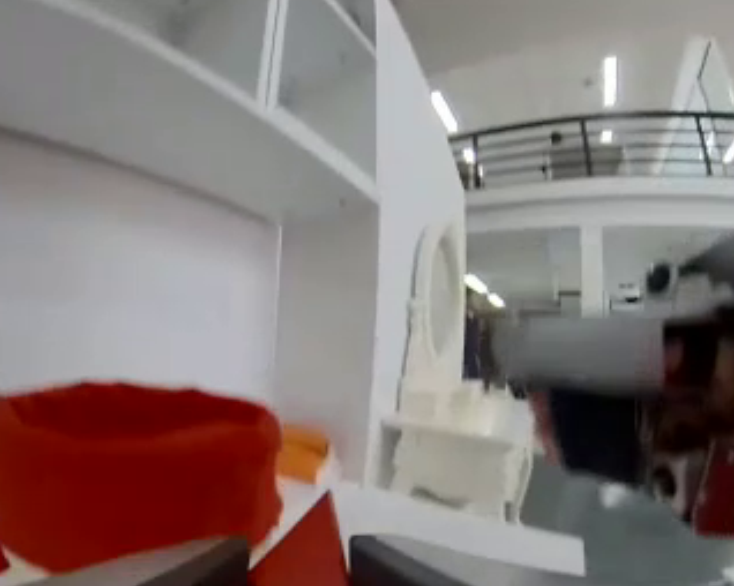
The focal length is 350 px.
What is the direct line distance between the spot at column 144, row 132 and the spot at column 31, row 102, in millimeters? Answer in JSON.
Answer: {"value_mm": 126}
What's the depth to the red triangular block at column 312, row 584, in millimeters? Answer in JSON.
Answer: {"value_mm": 80}
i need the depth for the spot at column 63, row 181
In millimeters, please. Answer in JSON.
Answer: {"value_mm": 363}
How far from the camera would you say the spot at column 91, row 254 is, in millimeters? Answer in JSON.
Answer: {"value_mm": 398}
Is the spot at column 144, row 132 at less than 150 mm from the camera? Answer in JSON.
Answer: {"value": false}
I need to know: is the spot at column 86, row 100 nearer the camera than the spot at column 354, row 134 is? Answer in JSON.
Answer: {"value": true}
